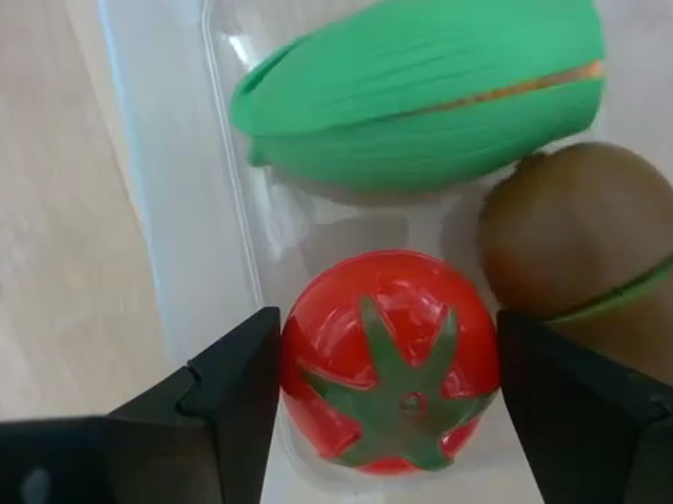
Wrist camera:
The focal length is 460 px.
Which edge of the photo, right or left, is the kiwi farther from?
Left.

Which would a vertical shutter slit moving right-to-left across the frame expose first, the red tomato at 389,361 or the kiwi?
The kiwi.

Were the photo printed and hung upside down on a wall, which of the red tomato at 389,361 or the kiwi would be seen nearer the ceiling?
The red tomato.

